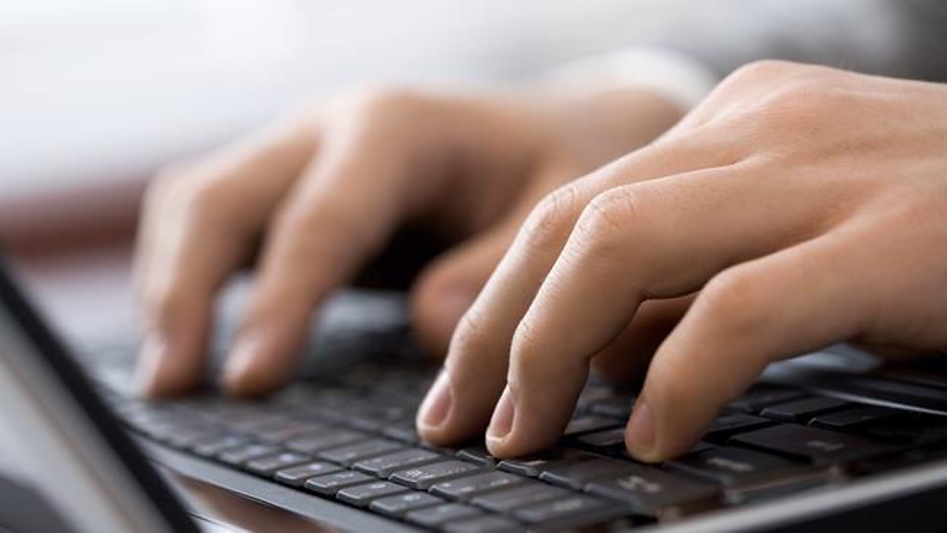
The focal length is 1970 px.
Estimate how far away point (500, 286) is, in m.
0.424
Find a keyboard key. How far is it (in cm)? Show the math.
Location: (810, 443)
Edges: (733, 437), (886, 450)
Apparent size = sqrt((886 - 733)**2 + (450 - 437)**2) = 154 px
True size ~ 2.9 cm
Depth = focal length * true size / apparent size = 1970 * 2.9 / 154 = 37.1 cm
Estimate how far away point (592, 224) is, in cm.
39.6
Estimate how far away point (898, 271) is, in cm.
38.1
